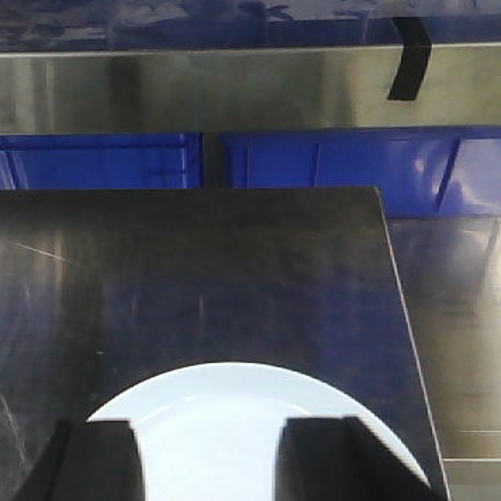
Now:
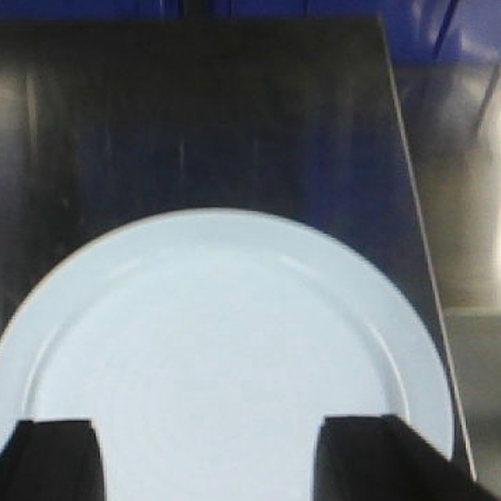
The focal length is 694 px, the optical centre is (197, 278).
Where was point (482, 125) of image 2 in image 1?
[486, 273]
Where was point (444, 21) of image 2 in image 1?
[443, 179]
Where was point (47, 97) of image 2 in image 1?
[85, 259]
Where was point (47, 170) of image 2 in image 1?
[83, 324]
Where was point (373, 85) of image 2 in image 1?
[373, 249]
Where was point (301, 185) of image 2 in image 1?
[311, 338]
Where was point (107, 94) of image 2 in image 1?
[138, 257]
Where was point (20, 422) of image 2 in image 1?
on the gripper
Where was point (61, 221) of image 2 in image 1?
[95, 370]
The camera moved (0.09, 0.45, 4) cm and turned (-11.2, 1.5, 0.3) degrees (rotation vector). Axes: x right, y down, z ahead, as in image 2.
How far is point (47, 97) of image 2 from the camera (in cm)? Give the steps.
In image 1: (85, 259)
Lens distortion: small
Corrected for the turn = (85, 259) rotated by (11.2, -1.5, -0.3) degrees = (63, 121)
Parallax in y = 121 - 97 = 24 px
Pixels from centre = 121 - 278 = -157 px
Depth = (focal length × move down - pixels from centre × move ahead) / parallax = (694 × 0.45 - (-157) × 4) / 24 = (312.3 - (-628)) / 24 = 940.3 / 24 = 39.2 cm
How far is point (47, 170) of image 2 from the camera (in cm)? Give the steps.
In image 1: (83, 324)
Lens distortion: small
Corrected for the turn = (83, 324) rotated by (11.2, -1.5, -0.3) degrees = (63, 188)
Parallax in y = 188 - 170 = 18 px
Pixels from centre = 188 - 278 = -90 px
Depth = (focal length × move down - pixels from centre × move ahead) / parallax = (694 × 0.45 - (-90) × 4) / 18 = (312.3 - (-360)) / 18 = 672.3 / 18 = 37.3 cm
